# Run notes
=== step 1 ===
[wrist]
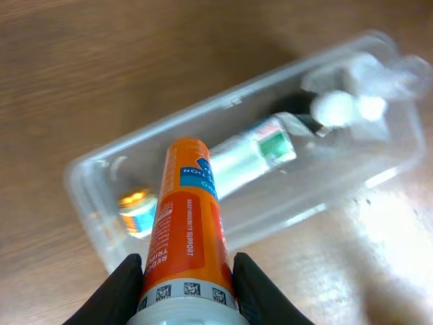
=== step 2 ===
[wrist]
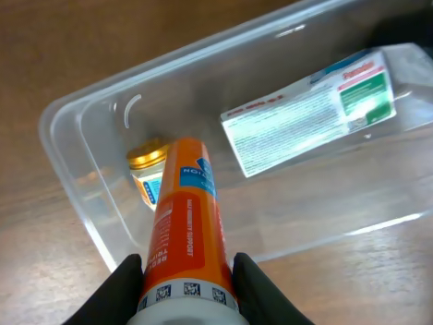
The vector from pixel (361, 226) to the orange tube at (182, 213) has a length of 10 inches.
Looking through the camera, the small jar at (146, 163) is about 9 inches away.
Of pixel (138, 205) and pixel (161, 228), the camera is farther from pixel (138, 205).
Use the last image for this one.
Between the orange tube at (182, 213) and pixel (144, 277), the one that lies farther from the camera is the orange tube at (182, 213).
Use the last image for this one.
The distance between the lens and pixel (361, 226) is 12 inches.
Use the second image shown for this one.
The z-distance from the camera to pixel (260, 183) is 11 inches.
